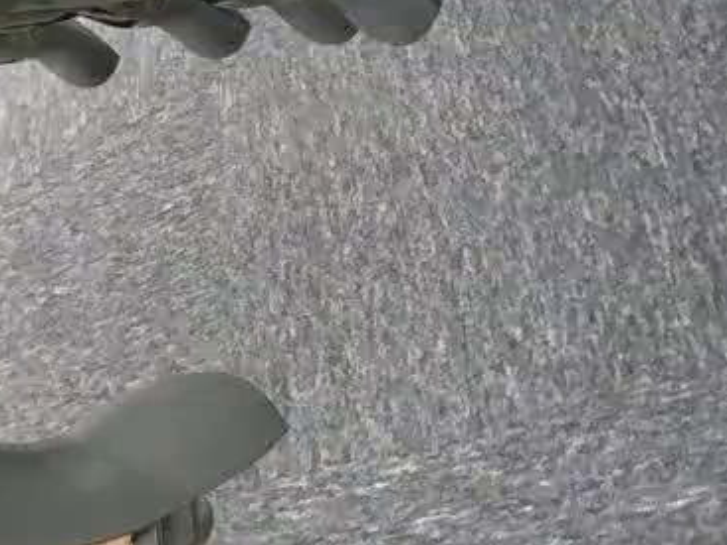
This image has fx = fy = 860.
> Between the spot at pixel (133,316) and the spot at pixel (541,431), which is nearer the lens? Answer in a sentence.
I'd say the spot at pixel (541,431).
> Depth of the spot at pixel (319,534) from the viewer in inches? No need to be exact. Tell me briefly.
Somewhere near 25 inches.
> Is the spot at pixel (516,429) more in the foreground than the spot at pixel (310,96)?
yes
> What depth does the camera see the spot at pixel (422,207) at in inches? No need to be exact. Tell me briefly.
28 inches, roughly.
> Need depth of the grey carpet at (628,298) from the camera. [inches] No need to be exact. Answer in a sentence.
The camera is 24 inches from the grey carpet at (628,298).
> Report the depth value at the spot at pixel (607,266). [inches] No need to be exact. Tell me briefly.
24 inches.
